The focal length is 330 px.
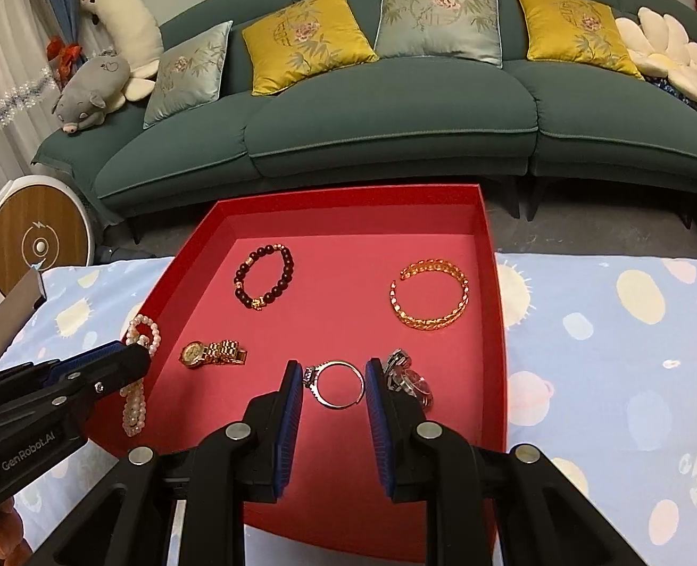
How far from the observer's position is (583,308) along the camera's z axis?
190 mm

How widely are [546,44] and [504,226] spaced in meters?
0.629

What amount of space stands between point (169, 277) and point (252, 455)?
211 millimetres

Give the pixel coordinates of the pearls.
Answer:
(141, 335)

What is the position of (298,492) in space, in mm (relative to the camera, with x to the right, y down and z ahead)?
(-26, 115, 152)

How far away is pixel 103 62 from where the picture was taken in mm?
831

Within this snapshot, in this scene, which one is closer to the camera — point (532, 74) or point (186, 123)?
point (532, 74)

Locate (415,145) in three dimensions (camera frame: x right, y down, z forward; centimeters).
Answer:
(14.7, -29.8, 65.8)

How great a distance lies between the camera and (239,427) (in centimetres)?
7.5

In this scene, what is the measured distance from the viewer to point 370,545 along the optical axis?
12.5 cm

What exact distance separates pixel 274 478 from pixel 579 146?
807 mm

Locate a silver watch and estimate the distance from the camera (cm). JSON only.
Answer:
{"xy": [409, 383], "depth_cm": 16.8}

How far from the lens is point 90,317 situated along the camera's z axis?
0.964ft

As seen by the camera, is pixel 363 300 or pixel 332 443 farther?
pixel 363 300

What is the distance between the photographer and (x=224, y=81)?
3.420 ft

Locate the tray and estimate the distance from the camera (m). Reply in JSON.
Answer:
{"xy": [500, 343], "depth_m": 0.144}

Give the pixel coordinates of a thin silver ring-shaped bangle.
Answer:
[312, 379]

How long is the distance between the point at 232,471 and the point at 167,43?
71.75 inches

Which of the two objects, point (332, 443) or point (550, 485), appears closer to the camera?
point (550, 485)

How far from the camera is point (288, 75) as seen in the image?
0.877m

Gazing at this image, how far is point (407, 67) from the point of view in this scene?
74.6cm
